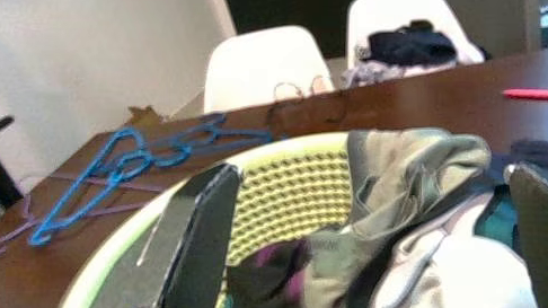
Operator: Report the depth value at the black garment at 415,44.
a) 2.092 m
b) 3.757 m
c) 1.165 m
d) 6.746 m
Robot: c
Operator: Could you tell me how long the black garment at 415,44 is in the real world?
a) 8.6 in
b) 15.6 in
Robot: a
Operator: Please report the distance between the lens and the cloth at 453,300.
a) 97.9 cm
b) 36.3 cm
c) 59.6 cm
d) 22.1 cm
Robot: d
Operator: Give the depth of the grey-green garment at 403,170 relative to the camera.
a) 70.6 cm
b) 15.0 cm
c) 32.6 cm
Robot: c
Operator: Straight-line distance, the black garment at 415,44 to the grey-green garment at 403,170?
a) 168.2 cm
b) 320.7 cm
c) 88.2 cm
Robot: c
